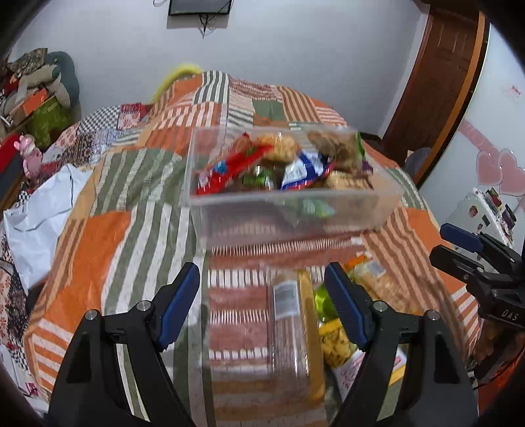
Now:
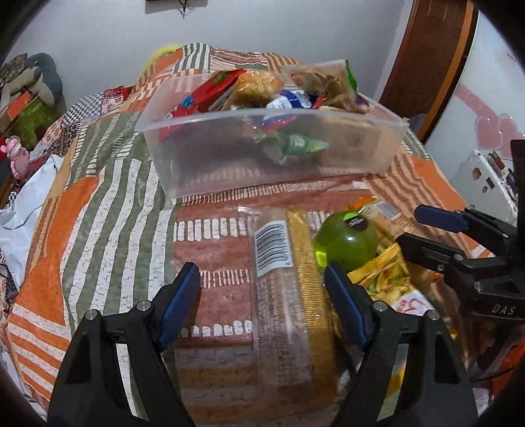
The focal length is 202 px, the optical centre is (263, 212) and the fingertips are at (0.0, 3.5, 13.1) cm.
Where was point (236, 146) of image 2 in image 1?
[257, 206]
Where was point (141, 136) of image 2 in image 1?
[170, 181]
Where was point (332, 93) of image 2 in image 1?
[342, 156]
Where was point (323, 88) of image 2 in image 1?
[335, 153]
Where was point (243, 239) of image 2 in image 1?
[263, 288]
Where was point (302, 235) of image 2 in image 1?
[308, 292]
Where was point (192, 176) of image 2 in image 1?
[219, 227]
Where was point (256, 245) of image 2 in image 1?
[274, 296]
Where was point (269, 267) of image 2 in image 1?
[284, 315]
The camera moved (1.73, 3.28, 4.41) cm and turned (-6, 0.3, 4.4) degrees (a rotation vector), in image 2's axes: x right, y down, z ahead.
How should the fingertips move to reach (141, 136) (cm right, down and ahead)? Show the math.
Same point in image 1: (170, 181)
Lens distortion: too large to triangulate
Depth by eye ≈ 20.3 cm
Right of the camera ≈ -15.0 cm
Down from the camera ≈ -9.4 cm
Offset = (right, down, depth) − fingertips = (-15.0, -9.4, 20.3) − (0.0, 3.5, 13.1) = (-15.0, -12.9, 7.2) cm
Between the fingers? no
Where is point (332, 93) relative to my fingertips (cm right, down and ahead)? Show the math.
Same point in image 1: (342, 156)
Lens distortion: too large to triangulate
Depth by eye ≈ 19.8 cm
Right of the camera ≈ 8.2 cm
Down from the camera ≈ -14.0 cm
Offset = (right, down, depth) − fingertips = (8.2, -14.0, 19.8) − (0.0, 3.5, 13.1) = (8.2, -17.5, 6.7) cm
Between the fingers? no
